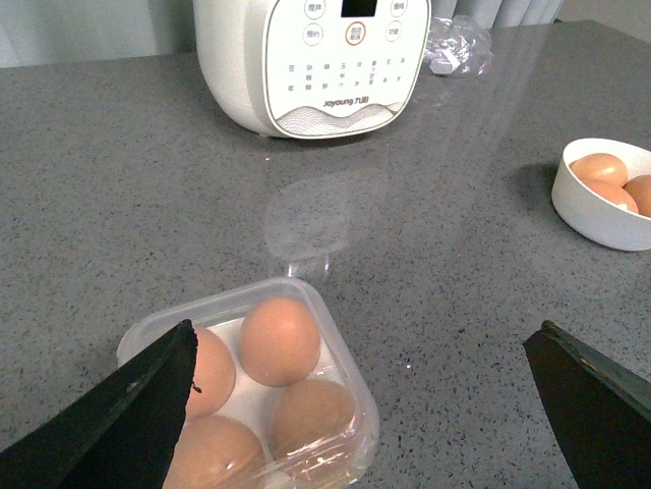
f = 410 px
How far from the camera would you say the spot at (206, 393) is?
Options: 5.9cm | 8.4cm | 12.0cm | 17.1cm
17.1cm
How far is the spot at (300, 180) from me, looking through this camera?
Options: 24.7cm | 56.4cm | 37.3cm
37.3cm
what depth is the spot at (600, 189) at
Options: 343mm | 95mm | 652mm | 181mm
343mm
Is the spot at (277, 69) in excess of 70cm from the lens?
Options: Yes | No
No
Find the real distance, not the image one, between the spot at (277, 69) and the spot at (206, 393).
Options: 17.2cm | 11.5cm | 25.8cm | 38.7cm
25.8cm
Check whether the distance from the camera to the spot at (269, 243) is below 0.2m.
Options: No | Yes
No
